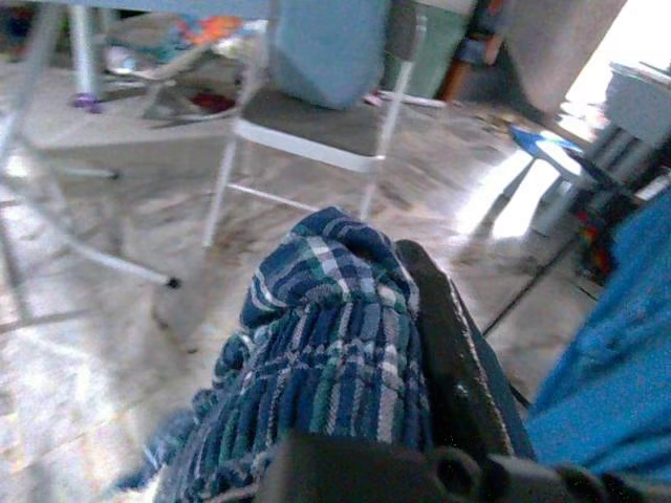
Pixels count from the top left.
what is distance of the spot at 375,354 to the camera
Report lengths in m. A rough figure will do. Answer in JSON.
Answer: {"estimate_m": 0.07}
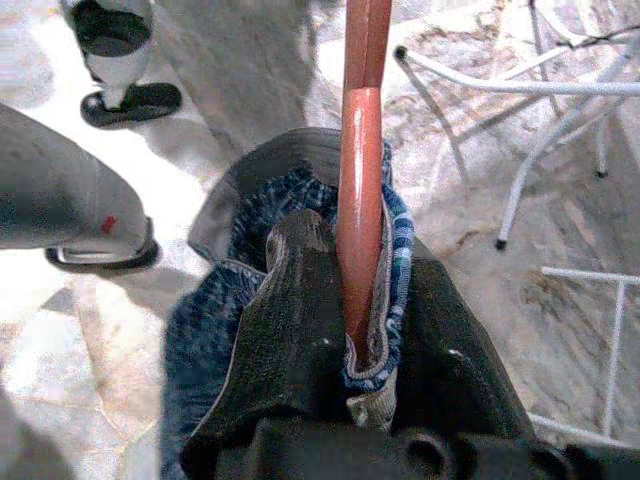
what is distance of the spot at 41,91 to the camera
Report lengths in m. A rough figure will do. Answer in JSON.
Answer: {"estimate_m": 0.74}
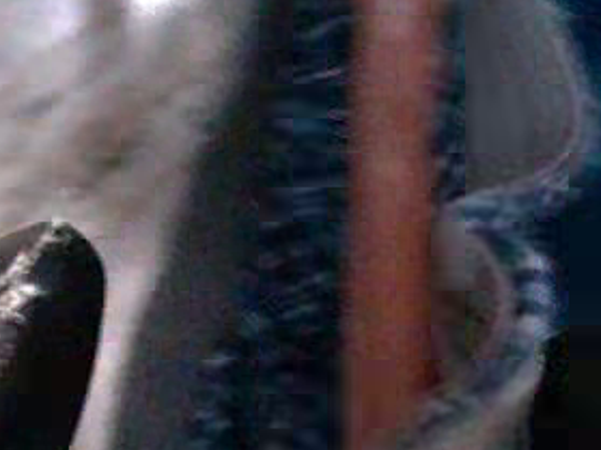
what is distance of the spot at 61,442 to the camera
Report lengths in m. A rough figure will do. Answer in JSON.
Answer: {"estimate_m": 0.08}
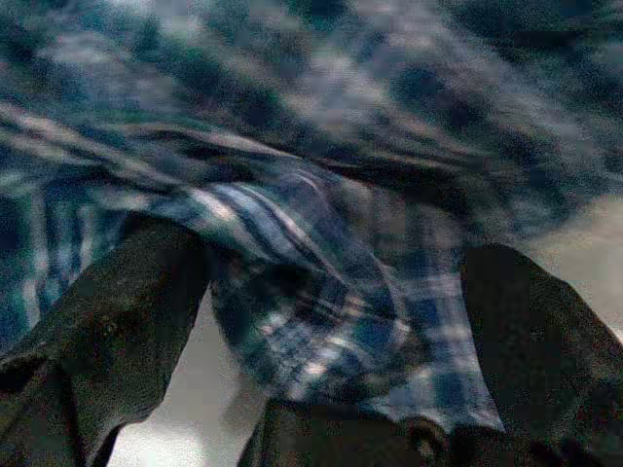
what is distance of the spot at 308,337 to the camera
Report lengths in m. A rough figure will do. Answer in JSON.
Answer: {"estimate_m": 0.10}
